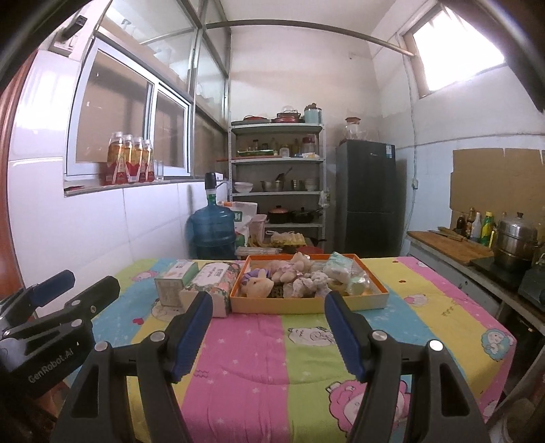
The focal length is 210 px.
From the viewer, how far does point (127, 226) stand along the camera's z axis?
0.621 meters

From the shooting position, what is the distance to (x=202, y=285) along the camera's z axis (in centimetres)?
35.4

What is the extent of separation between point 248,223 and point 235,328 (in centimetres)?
129.1

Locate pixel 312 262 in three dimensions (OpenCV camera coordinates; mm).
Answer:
(93, 54, 447)

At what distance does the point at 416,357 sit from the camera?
60 mm

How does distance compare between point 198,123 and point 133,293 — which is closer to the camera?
point 133,293

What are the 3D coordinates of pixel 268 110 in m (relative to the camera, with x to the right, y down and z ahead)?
(-0.012, -1.563, 2.220)

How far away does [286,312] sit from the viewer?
0.359 m

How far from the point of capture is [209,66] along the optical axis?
1573 mm

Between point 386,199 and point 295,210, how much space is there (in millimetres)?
1058

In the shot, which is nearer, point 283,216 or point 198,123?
point 198,123

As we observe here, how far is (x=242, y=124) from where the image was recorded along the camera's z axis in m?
1.972

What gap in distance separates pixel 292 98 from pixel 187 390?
278.4 cm

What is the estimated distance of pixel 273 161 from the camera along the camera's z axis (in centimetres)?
211.4

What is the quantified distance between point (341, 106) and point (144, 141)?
243.8 centimetres

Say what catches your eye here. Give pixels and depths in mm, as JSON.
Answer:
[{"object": "orange tray", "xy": [307, 305], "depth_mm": 353}]

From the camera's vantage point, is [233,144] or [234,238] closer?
[234,238]

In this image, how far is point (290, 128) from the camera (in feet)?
6.793
